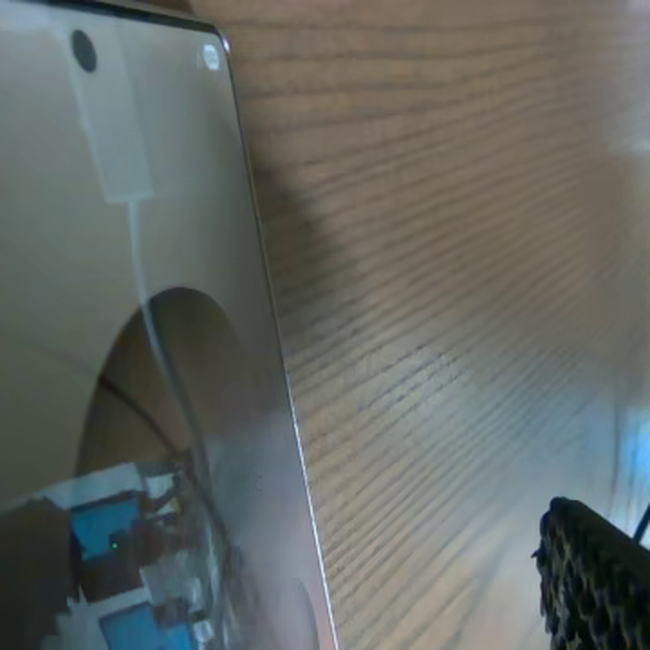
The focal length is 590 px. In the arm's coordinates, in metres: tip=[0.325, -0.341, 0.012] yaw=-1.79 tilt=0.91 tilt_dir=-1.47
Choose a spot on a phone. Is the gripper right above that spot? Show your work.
Phone: pixel (44, 497)
Spot straight below the gripper: (245, 483)
Gap right in the image ~ -0.037 m
Gap up in the image ~ 0.012 m (measured parallel to the ground, though from here the point appears below the landing spot)
Image right, in the arm's axes = (cos(yaw), sin(yaw)) = (cos(-1.79), sin(-1.79)) = (-0.217, -0.976)
Image up, in the arm's axes = (-sin(yaw), cos(yaw)) = (0.976, -0.217)
Move = gap right * image right + gap up * image up = -0.037 * (-0.217, -0.976) + 0.012 * (0.976, -0.217) = (0.020, 0.034) m
New position = tip + move = (0.325, -0.341) + (0.020, 0.034) = (0.345, -0.307) m
Distance to move = sqrt(0.020**2 + 0.034**2) = 0.039 m
Lined up (within 0.02 m)? 0.039 >= 0.02, so no
